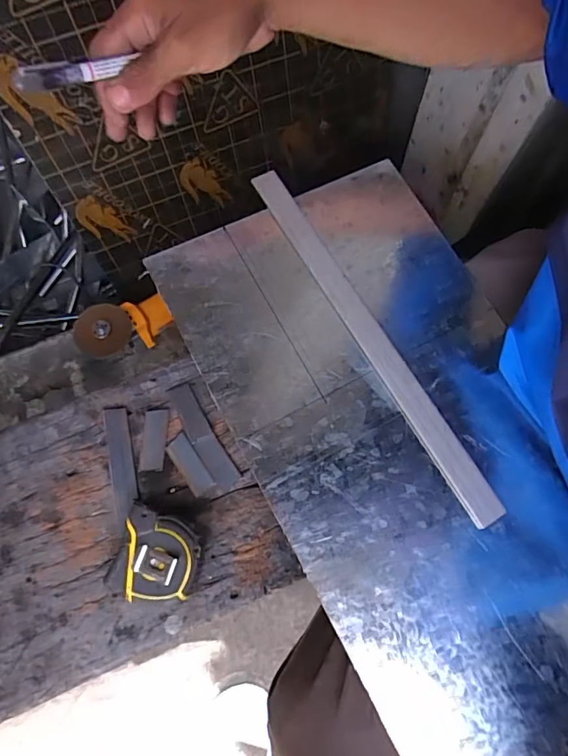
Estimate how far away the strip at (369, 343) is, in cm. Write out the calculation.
Edges: (261, 174), (493, 524)
True span ≈ 35.9 cm
Span in the image = sqrt((493 - 261)^2 + (524 - 174)^2) = 420 px
Focal length ≈ 480 px
Distance = focal length * true span / span in the image = 480 * 35.9 / 420 = 41.0 cm
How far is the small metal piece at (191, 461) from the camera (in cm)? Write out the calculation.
Edges: (173, 439), (207, 496)
True span ≈ 6.5 cm
Span in the image = sqrt((207 - 173)^2 + (496 - 439)^2) = 66 px
Distance = focal length * true span / span in the image = 480 * 6.5 / 66 = 47.3 cm
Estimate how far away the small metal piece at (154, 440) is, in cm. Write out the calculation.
Edges: (158, 409), (150, 472)
True span ≈ 6.2 cm
Span in the image = sqrt((158 - 150)^2 + (472 - 409)^2) = 64 px
Distance = focal length * true span / span in the image = 480 * 6.2 / 64 = 46.5 cm
